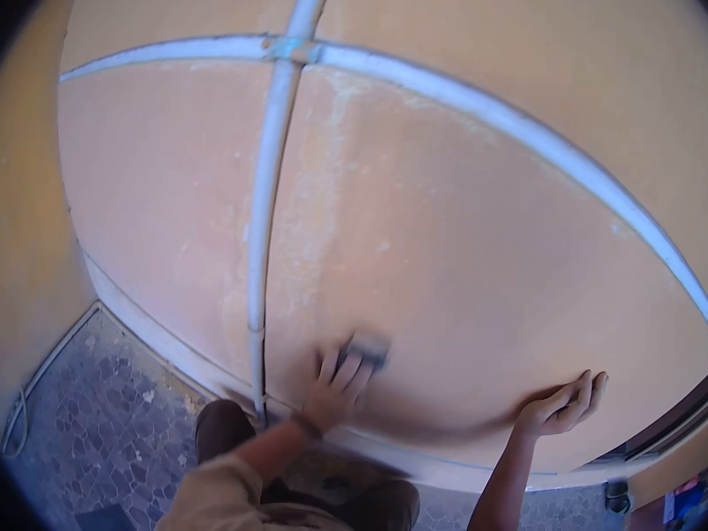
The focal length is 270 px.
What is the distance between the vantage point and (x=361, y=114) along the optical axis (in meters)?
0.17

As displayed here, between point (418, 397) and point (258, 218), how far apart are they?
0.29 metres

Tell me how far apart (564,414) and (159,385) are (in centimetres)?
102.2

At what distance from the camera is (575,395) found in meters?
0.23

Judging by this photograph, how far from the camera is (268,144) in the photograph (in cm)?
19.6

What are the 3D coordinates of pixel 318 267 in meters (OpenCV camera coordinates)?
(-0.035, 0.002, 0.265)

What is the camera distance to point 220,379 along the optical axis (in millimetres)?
584

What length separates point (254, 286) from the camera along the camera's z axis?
29.5 centimetres

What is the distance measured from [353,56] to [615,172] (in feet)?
0.72

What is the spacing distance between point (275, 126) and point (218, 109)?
0.249 ft

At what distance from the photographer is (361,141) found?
0.18 m

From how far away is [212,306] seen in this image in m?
0.38

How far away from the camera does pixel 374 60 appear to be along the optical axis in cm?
15.5

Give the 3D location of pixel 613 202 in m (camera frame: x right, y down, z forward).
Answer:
(0.207, -0.050, 0.137)

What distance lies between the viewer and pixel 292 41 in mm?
141

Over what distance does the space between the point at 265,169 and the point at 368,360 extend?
8.86 inches

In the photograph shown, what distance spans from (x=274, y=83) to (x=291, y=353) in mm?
333

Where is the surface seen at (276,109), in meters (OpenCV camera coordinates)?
(-0.061, -0.119, 0.177)
